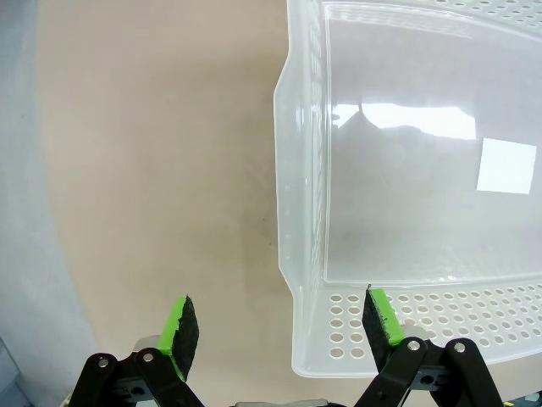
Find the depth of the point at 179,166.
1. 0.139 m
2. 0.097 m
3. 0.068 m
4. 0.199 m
4.
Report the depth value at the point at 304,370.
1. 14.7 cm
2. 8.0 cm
1.
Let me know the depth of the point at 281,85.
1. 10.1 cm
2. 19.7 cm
1.
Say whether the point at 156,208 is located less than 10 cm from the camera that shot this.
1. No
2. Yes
1.
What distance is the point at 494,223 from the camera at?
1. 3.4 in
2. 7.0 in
2.
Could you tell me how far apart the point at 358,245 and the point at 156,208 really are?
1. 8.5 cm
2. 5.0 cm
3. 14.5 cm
3.
